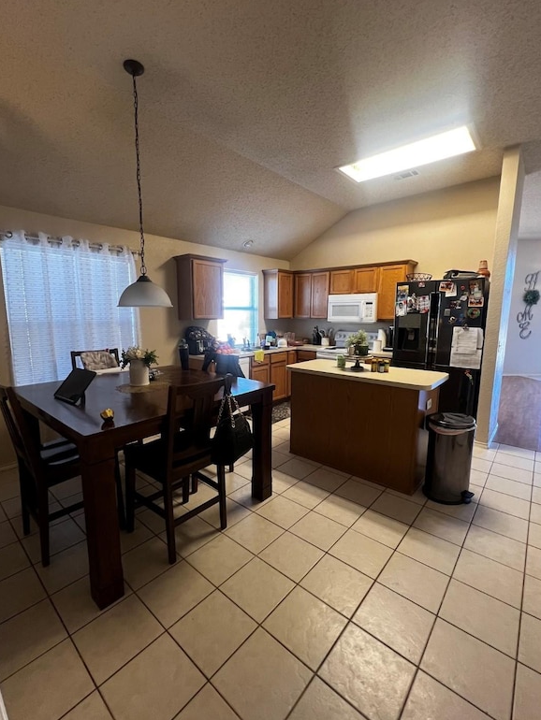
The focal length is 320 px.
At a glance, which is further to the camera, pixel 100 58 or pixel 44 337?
pixel 44 337

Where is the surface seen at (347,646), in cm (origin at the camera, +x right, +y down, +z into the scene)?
(34, 128, 146)

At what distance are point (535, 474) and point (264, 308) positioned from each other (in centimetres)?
419

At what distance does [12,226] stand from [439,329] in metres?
4.54

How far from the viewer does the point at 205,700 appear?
1.25 m

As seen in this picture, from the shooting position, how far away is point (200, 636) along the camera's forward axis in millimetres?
1492

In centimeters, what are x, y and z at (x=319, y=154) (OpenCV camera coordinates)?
(49, -209, 327)

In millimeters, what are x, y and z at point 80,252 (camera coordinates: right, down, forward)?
(-2025, -1156, 3375)

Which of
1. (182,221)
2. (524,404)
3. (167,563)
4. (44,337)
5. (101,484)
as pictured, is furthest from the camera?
(524,404)

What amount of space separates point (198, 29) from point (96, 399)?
232 centimetres

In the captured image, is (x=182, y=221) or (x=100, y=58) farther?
(x=182, y=221)

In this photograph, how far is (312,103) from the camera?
97.6 inches

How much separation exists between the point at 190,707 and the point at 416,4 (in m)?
3.41

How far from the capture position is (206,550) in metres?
2.02

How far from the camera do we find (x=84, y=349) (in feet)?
11.4

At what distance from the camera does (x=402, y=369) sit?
116 inches

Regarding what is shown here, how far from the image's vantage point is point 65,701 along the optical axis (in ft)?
4.05

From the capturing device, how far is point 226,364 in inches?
109

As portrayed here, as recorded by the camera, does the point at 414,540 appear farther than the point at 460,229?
No

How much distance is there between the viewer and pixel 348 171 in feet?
12.3

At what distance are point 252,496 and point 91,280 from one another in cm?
282

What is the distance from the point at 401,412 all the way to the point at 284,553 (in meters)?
1.34

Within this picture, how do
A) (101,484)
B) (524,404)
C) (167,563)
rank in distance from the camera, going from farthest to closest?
(524,404) > (167,563) > (101,484)
